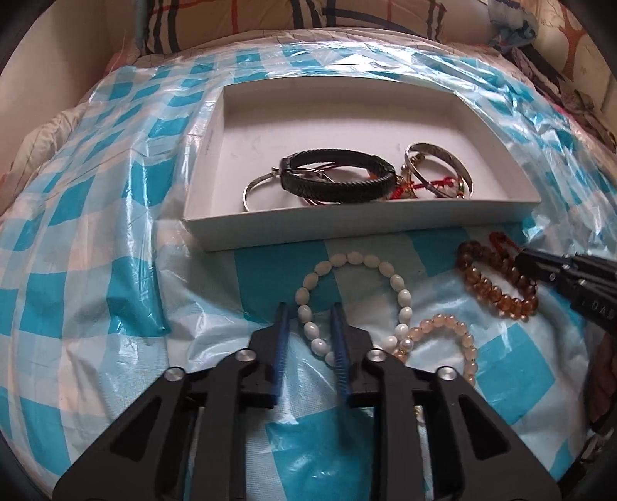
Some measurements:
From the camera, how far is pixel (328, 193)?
Close to 0.118 m.
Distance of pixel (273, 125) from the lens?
About 0.207 m.
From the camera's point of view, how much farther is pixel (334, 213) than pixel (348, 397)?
By about 0.059 m.
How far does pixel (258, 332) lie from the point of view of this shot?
The camera is 0.098 m from pixel (258, 332).
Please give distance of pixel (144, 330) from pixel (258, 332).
Best guess: 0.079 m.
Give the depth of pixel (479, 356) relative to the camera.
Maybe 0.098 m.
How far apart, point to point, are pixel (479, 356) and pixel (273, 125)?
It's about 0.249 m.
